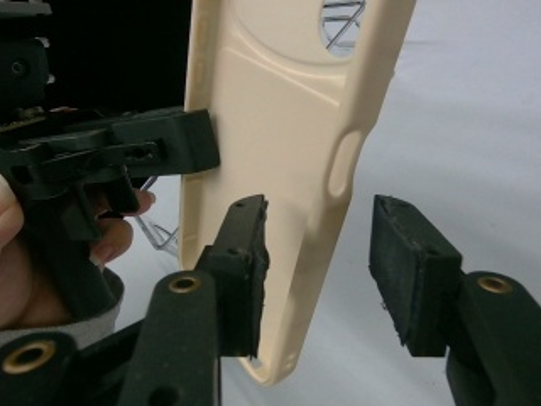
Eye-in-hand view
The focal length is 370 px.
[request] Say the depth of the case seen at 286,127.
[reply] 11.6 centimetres
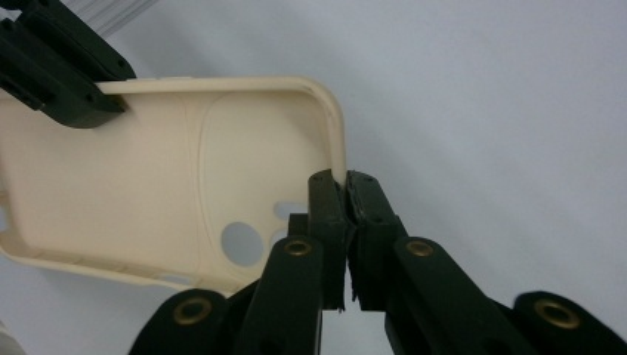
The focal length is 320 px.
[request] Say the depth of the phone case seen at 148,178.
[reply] 11.3 centimetres
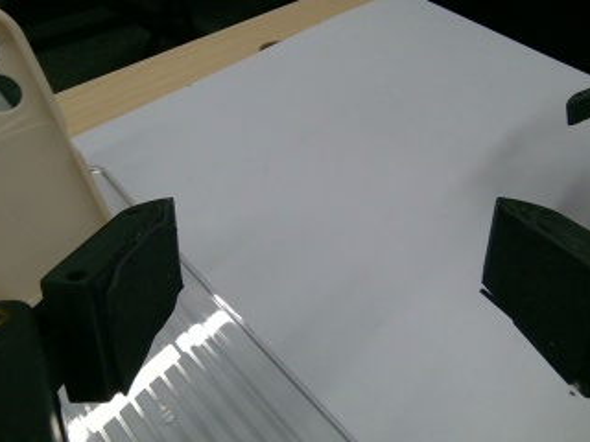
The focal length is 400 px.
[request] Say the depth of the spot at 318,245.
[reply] 30.7 centimetres
